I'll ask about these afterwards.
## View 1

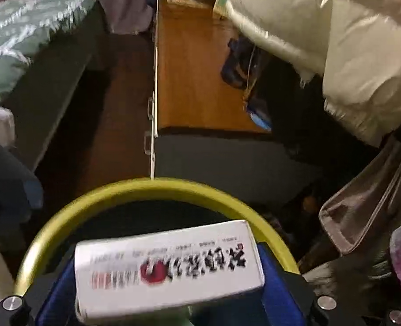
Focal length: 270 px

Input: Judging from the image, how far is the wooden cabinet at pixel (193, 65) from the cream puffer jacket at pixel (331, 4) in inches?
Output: Somewhere around 23.4 inches.
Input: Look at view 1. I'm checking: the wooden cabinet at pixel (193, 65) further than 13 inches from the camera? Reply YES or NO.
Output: YES
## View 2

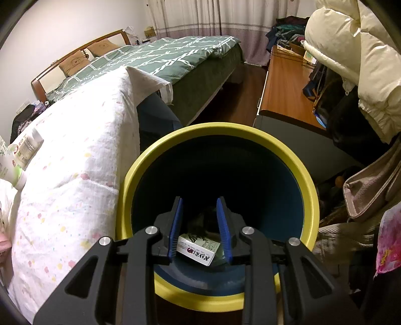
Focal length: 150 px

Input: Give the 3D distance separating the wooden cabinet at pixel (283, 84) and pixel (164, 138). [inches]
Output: Around 25.4 inches, point to point.
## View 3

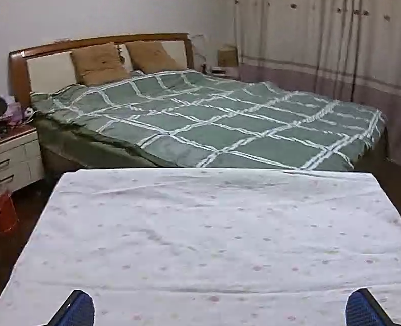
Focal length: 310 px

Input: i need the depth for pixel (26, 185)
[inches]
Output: 75.0 inches from the camera.
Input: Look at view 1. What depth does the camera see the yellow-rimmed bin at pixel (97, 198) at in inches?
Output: Roughly 9.3 inches from the viewpoint.
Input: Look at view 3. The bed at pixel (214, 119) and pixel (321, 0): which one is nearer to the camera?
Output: The bed at pixel (214, 119), by the look of it.
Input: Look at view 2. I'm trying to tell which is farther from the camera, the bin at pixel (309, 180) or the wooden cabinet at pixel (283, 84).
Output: The wooden cabinet is farther.
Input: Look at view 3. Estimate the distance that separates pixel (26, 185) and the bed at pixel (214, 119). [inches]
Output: Roughly 53.0 inches.
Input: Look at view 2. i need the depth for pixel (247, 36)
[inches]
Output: Estimated at 71.7 inches.
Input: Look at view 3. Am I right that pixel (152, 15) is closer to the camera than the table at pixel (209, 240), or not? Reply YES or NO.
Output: NO
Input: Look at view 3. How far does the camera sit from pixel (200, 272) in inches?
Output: It's about 14.7 inches away.
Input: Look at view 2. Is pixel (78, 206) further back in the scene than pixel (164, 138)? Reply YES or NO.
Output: NO
